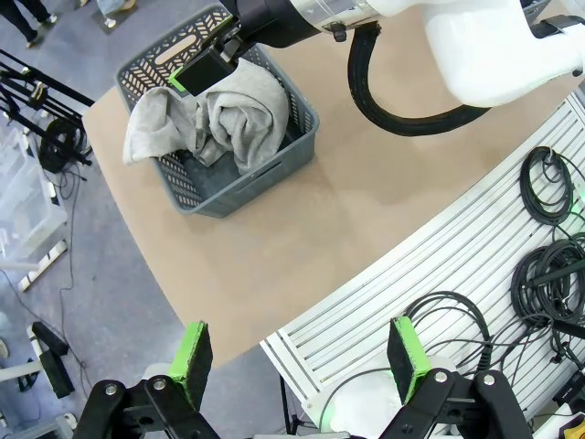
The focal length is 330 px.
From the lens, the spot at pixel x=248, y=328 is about 51 cm away.
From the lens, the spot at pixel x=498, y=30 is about 18 cm away.
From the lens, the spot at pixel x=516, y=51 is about 19 cm away.
